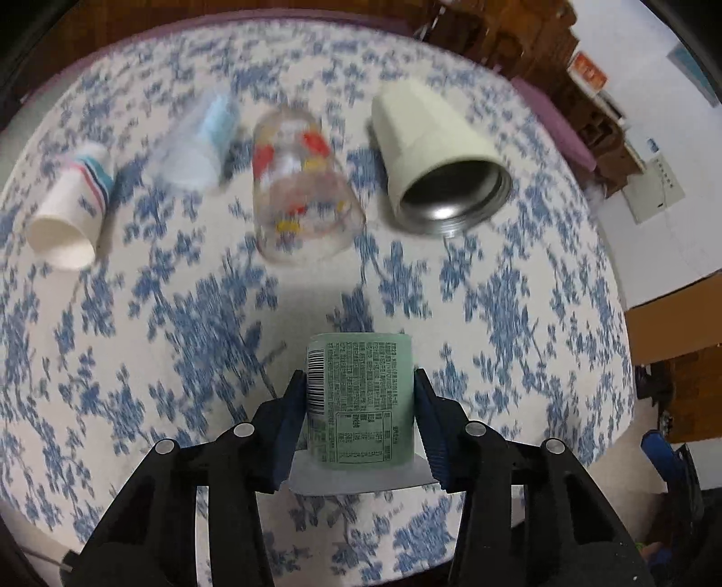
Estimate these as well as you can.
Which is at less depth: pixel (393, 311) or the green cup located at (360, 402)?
the green cup located at (360, 402)
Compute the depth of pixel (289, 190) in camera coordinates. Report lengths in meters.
0.134 meters
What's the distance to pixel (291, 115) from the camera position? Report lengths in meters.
0.154 meters
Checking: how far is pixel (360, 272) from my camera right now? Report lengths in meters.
0.194 meters
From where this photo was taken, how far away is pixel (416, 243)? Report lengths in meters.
0.215 meters
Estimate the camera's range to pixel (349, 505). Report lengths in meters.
0.148 meters
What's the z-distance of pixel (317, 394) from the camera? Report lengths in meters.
0.098 meters
